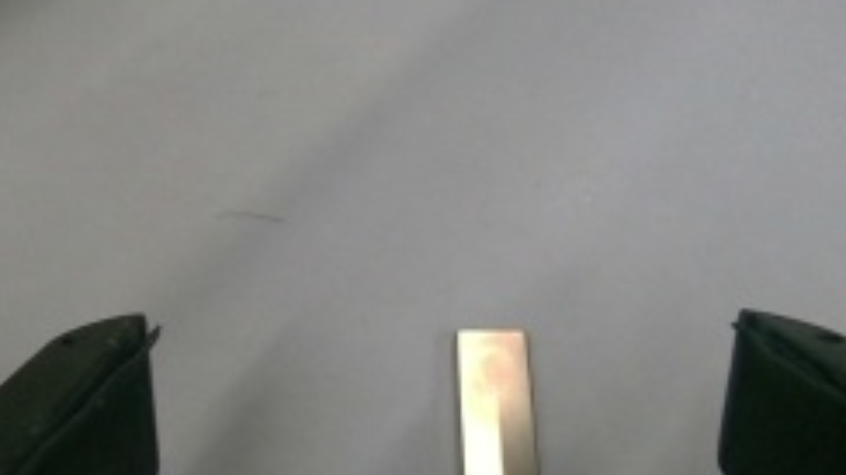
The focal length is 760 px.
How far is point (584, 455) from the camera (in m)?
0.122
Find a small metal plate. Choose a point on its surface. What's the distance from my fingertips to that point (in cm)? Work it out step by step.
Where the fingertips would meet: pixel (425, 362), depth ≈ 11.4 cm
Small metal plate: pixel (497, 400), depth ≈ 12.2 cm
Ahead = object depth - fingertip depth = 12.2 - 11.4 = 0.8 cm
Right of the fingertips ≈ 1.3 cm
Down from the fingertips ≈ 0.7 cm
Total distance = √(ahead² + right² + down²) = √(0.8² + 1.3² + 0.7²) = 1.7 cm
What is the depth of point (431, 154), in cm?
14.4
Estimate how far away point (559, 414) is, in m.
0.124
